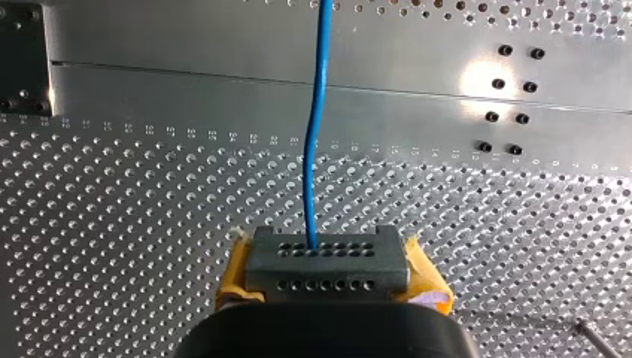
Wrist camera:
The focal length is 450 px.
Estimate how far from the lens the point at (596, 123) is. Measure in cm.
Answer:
The point at (596, 123) sits about 43.5 cm away.
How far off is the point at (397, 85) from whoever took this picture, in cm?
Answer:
I'd estimate 42.4 cm.
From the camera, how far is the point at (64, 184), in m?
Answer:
The camera is 0.452 m from the point at (64, 184).
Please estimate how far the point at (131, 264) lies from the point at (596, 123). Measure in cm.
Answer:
Just about 49.2 cm.
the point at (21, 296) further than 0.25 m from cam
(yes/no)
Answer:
Yes.
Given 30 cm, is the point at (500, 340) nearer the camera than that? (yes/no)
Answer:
No.
